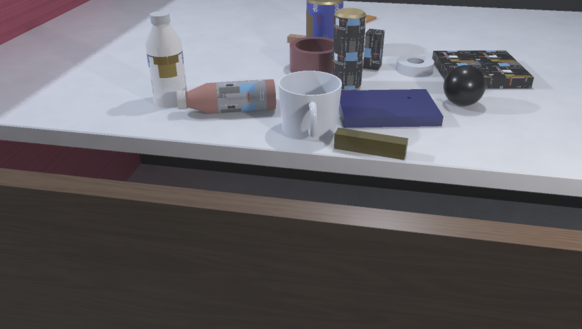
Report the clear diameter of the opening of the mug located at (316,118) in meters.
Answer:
0.089 m
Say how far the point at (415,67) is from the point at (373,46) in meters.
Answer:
0.088 m
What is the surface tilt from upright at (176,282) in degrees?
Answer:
0 deg
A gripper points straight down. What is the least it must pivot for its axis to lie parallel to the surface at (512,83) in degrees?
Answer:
0 deg
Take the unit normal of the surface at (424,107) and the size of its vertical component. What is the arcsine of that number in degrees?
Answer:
90 deg
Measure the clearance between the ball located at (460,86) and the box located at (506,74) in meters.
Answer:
0.032 m
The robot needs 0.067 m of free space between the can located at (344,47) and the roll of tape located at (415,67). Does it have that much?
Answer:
yep
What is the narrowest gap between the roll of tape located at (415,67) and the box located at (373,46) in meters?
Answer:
0.030 m
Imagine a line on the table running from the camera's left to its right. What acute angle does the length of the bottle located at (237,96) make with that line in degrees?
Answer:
8 deg
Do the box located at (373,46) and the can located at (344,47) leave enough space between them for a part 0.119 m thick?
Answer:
nope
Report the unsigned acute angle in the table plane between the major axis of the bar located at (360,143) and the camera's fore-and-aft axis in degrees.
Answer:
71 deg
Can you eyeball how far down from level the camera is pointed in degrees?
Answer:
31 deg
